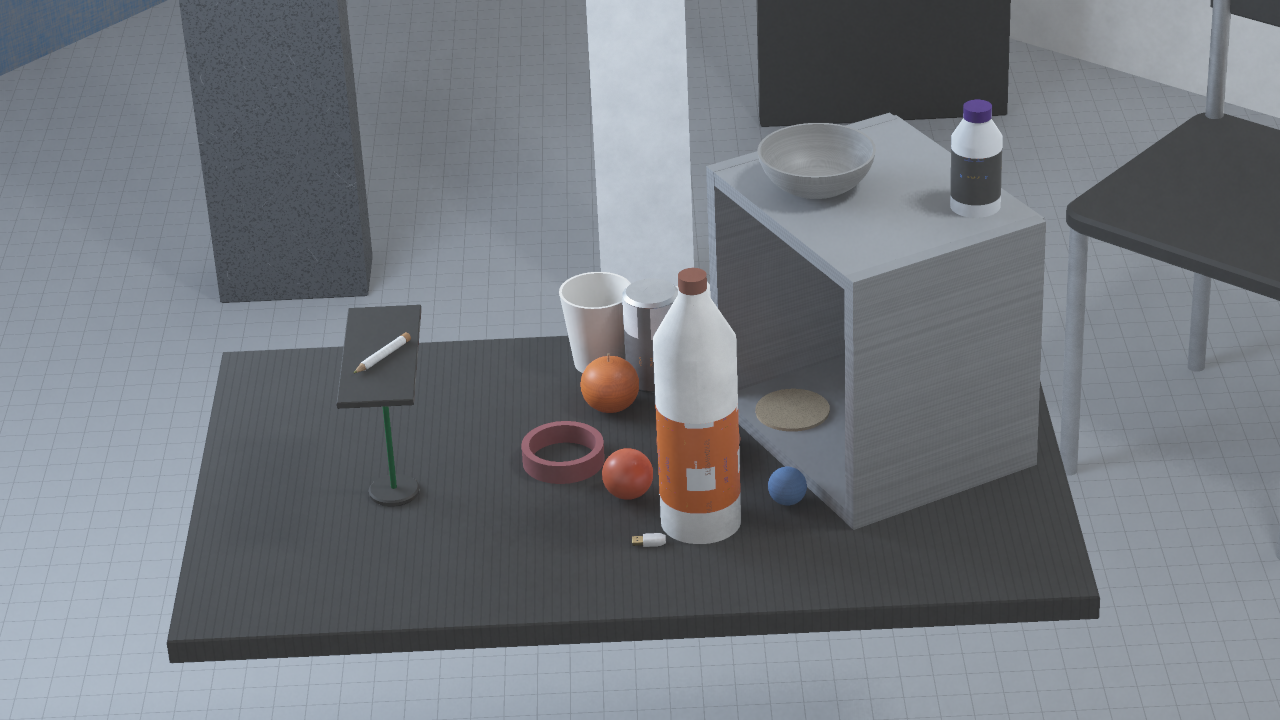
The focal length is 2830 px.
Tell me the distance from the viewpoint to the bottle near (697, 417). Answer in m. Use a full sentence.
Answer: The camera depth at the bottle near (697, 417) is 2.99 m.
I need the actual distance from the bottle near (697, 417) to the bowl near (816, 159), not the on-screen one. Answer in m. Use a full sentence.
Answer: The bowl near (816, 159) lies at a distance from the bottle near (697, 417) of about 0.35 m.
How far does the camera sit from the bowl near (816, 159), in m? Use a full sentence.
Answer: The distance between the camera and the bowl near (816, 159) comes out to 3.13 m.
